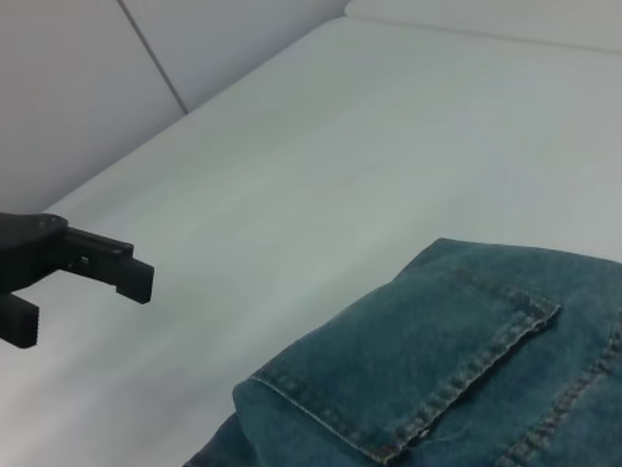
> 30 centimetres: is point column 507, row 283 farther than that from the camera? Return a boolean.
True
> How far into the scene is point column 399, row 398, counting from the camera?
41.4 centimetres
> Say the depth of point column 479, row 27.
73.7 centimetres
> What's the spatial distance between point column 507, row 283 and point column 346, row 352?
9.3 centimetres
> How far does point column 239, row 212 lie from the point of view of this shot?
66.5 centimetres
